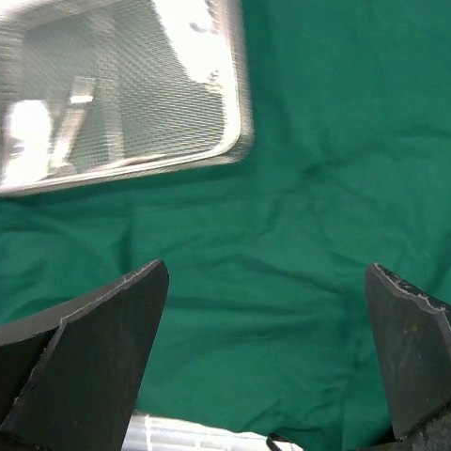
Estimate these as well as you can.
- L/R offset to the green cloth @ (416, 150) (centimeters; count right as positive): 14
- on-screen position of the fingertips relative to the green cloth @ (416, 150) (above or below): below
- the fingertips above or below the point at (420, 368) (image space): above
